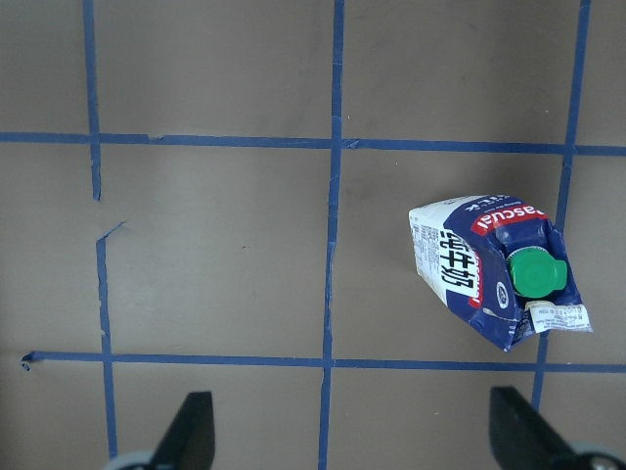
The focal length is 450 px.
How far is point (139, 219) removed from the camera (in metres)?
0.477

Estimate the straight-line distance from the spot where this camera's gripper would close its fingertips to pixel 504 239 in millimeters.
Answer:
190

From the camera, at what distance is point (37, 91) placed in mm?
452

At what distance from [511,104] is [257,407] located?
0.423 meters

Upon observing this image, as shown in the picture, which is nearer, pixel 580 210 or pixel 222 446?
pixel 580 210

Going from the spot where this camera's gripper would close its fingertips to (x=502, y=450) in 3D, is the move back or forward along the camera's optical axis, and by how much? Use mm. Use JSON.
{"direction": "back", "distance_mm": 24}

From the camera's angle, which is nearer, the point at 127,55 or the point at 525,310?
the point at 525,310

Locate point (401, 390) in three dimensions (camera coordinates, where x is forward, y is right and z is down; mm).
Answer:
(513, 97, 175)

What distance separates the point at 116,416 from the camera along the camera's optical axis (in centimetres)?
52.0

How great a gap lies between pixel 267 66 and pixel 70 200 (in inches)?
9.68

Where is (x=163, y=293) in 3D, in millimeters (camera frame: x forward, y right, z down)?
(492, -163, 63)

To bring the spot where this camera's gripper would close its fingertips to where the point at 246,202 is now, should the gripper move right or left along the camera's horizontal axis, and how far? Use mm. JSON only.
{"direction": "left", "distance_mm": 83}

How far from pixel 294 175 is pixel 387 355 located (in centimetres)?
22.3

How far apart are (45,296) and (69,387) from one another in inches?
4.28

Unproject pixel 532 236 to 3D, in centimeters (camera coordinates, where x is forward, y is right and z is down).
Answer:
(30.0, 14.4, 0.1)

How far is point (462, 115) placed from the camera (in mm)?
457

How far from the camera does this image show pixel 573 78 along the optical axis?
0.450 meters

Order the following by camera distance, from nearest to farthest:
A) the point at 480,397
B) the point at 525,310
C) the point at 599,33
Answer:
the point at 525,310 → the point at 599,33 → the point at 480,397

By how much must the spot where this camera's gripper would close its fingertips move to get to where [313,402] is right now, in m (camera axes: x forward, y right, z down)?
(0.356, -0.014, 0.133)

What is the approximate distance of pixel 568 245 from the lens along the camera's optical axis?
483 millimetres

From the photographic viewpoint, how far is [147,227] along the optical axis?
478mm

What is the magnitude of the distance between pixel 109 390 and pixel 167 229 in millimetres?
200

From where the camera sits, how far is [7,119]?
45.7cm

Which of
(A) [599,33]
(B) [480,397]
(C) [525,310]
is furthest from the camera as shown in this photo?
(B) [480,397]

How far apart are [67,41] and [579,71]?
0.505 m

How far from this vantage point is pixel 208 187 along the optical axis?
47.0 centimetres
